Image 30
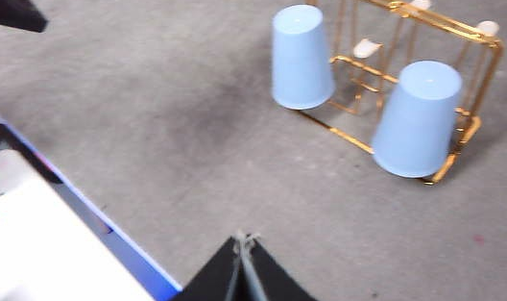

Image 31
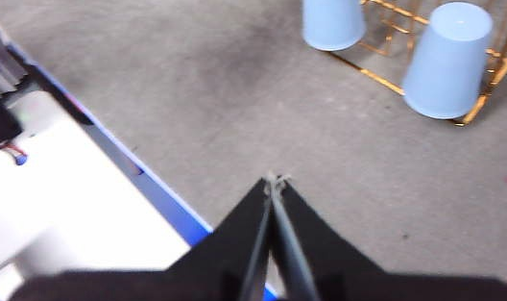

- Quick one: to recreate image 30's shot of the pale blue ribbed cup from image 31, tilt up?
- Yes
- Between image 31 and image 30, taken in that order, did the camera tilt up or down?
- Up
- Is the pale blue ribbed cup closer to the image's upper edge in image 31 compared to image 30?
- Yes
